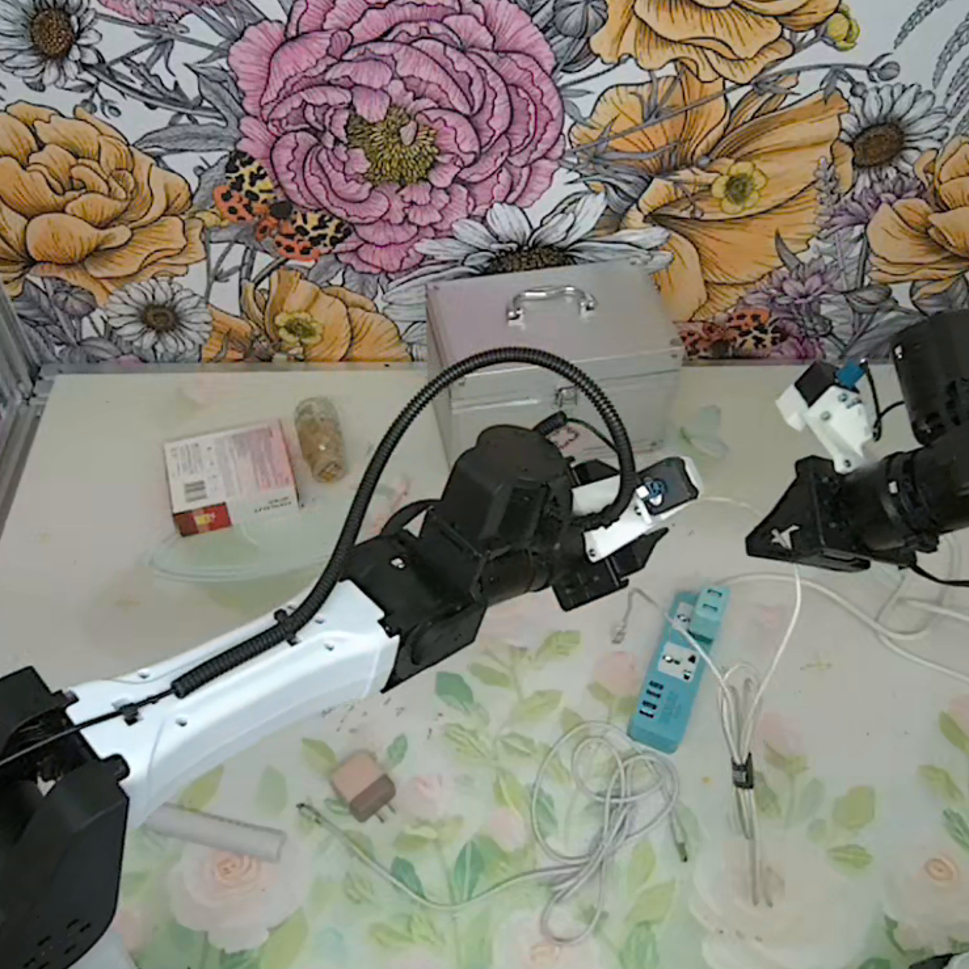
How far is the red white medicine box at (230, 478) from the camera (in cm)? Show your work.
Endpoints: (167, 492), (294, 464)
True size ≈ 13.8 cm
Apparent size = √((294 − 167)² + (492 − 464)²) = 130 px
Focal length ≈ 1000 px
Depth = focal length × true size ÷ apparent size = 1000 × 13.8 ÷ 130 = 106.2 cm
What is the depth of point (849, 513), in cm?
65.6
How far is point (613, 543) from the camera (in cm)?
68.4
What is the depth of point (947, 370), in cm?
60.2
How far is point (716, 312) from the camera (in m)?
1.219
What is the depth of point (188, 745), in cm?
48.4
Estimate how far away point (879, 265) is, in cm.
117.1
